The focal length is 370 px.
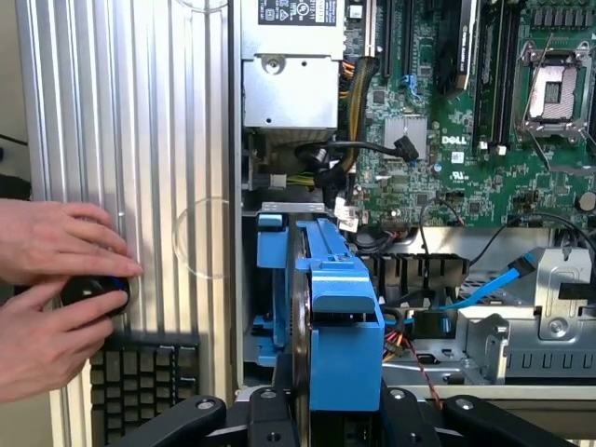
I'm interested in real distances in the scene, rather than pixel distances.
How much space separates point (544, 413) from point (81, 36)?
56.2 cm

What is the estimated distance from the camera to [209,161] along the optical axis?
0.42 meters

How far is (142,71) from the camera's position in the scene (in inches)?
15.92

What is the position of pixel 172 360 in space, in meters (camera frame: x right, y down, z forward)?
(-0.142, 0.152, 0.415)

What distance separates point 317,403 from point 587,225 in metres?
0.45

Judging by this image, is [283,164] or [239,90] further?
[283,164]

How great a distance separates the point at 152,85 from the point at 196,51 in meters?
0.06

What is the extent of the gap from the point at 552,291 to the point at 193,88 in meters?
0.42

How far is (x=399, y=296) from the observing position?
0.34m

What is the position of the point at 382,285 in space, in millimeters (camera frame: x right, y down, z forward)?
(77, 53, 334)

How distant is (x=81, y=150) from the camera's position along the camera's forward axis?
417 millimetres

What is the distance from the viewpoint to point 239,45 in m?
0.23

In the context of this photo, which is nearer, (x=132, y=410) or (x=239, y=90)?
(x=239, y=90)

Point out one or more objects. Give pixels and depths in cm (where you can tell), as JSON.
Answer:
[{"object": "blue cable", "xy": [503, 280]}, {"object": "keyboard", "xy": [139, 383], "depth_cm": 42.0}, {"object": "disk", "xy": [344, 318]}, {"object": "blue bracket", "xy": [271, 223], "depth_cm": 25.9}]

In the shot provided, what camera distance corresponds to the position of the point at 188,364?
1.362 ft

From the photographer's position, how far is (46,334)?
0.33 metres

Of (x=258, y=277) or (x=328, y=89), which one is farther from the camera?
(x=258, y=277)

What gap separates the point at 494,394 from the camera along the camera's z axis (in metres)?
0.27
